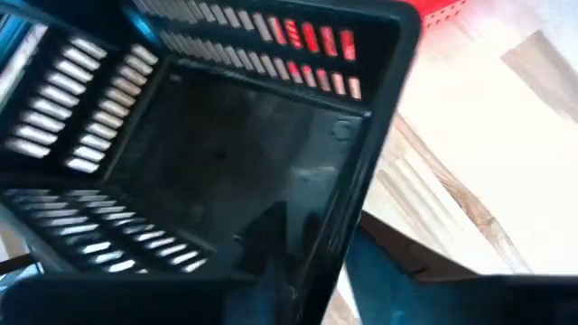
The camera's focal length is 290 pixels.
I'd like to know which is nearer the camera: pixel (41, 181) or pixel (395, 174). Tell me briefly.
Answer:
It looks like pixel (41, 181) is nearer.
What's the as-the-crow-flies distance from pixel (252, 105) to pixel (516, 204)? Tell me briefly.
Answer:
Estimated: 8.6 in.
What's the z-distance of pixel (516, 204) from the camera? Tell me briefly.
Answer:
It's 9.0 in away.
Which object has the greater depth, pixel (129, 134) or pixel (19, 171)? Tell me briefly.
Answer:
I'd go with pixel (129, 134).
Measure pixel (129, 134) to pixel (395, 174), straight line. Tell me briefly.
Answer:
That's roughly 9.0 in.
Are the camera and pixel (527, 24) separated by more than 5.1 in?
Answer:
yes
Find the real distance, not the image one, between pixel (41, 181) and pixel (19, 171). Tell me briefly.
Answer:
Around 0.5 in.
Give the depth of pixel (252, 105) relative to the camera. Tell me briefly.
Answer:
Estimated at 8.2 in.
